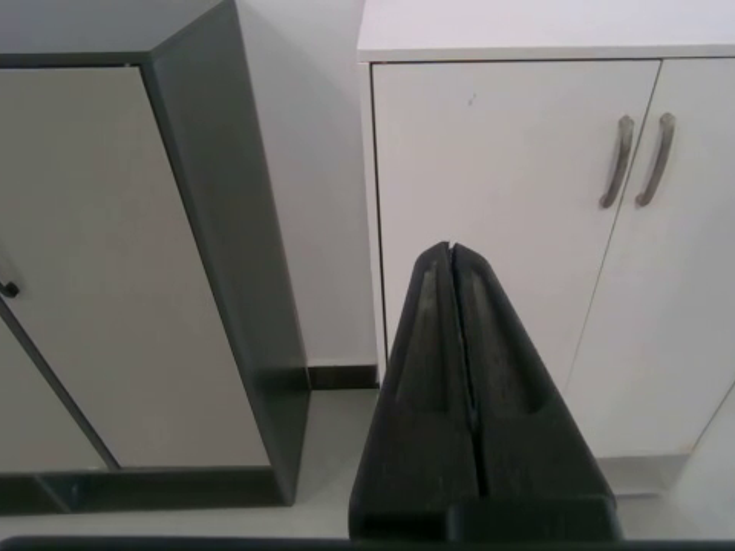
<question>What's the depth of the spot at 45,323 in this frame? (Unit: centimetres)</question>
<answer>62.5</answer>
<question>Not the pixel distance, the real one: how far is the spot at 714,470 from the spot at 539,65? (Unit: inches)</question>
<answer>34.7</answer>
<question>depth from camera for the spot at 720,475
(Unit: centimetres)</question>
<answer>89.4</answer>
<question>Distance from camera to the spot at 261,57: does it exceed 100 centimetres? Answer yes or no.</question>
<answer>no</answer>
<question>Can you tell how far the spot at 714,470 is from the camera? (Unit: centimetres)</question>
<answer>90.2</answer>
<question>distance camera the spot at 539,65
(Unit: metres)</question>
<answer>0.478</answer>
